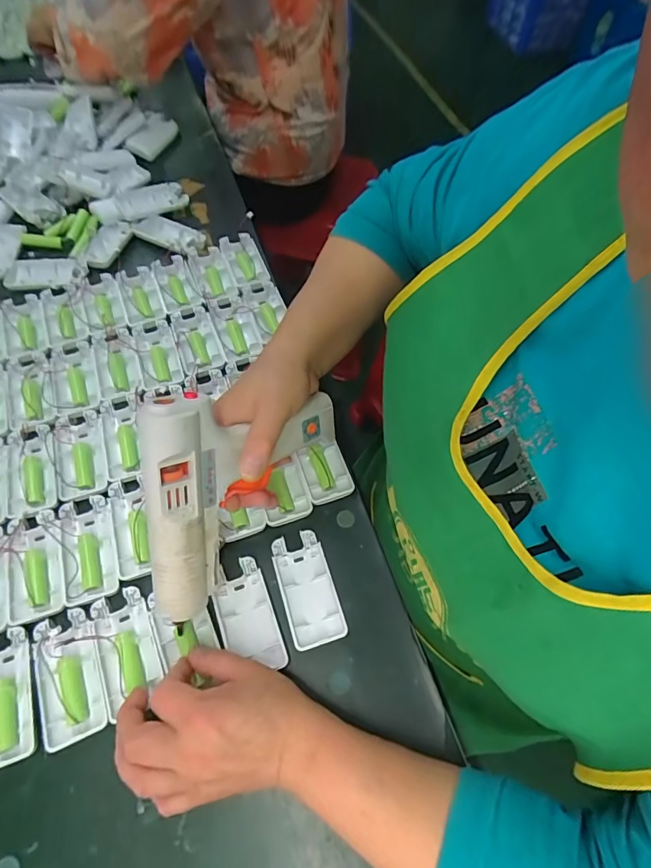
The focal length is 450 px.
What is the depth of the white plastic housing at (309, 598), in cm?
39.3
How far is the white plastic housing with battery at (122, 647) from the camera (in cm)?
37.1
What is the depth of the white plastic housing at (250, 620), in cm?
38.6
